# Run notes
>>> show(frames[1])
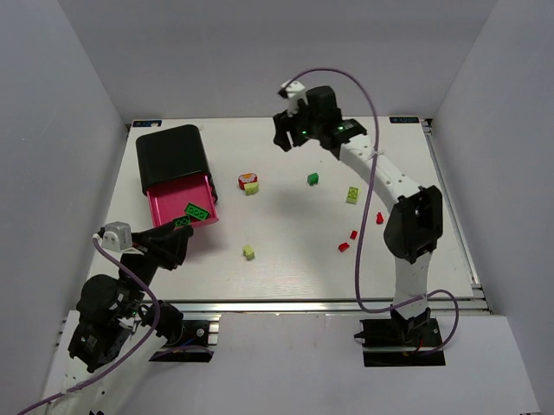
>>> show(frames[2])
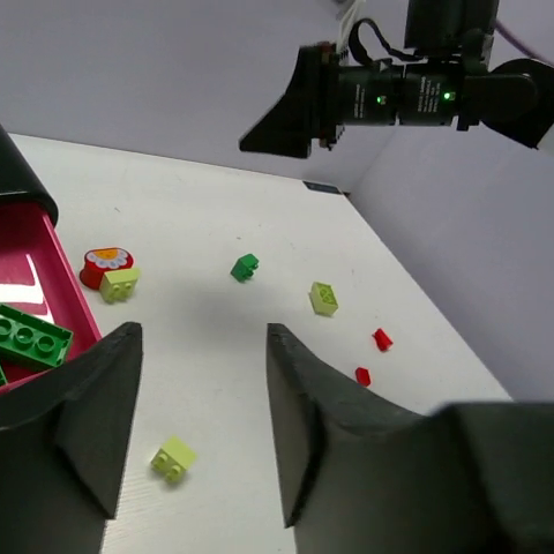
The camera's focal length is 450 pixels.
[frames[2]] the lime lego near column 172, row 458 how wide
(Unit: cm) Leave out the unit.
3.3
